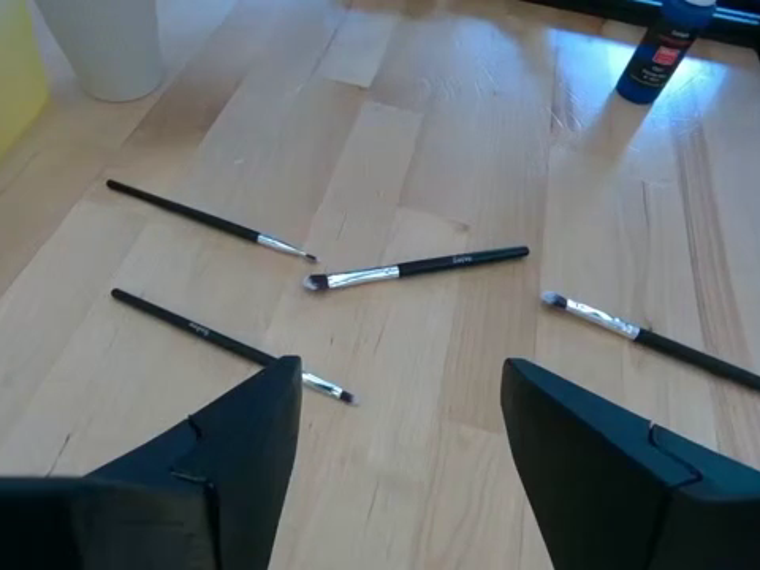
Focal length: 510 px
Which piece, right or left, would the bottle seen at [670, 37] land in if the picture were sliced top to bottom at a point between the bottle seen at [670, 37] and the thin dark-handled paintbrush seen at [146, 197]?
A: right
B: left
A
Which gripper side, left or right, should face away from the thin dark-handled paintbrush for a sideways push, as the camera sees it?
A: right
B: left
A
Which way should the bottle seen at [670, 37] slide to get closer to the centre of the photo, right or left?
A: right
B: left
B
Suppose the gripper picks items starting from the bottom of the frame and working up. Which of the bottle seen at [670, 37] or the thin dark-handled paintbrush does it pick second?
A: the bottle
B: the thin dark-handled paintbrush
A
